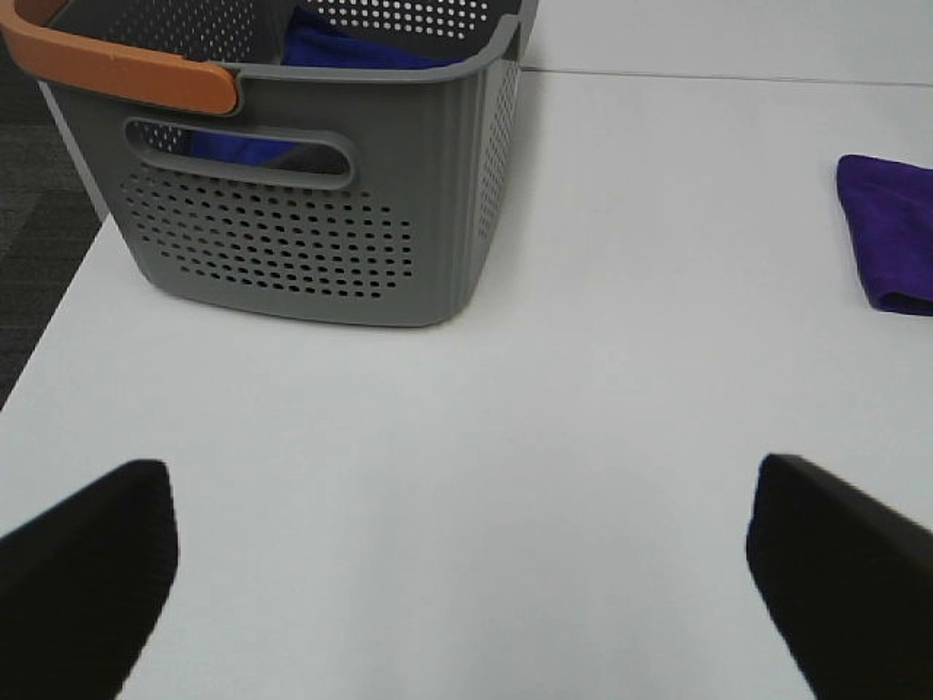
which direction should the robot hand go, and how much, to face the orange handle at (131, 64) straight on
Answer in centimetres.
14.6 left; 6.3 up

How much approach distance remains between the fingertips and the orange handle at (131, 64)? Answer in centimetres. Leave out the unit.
24.7

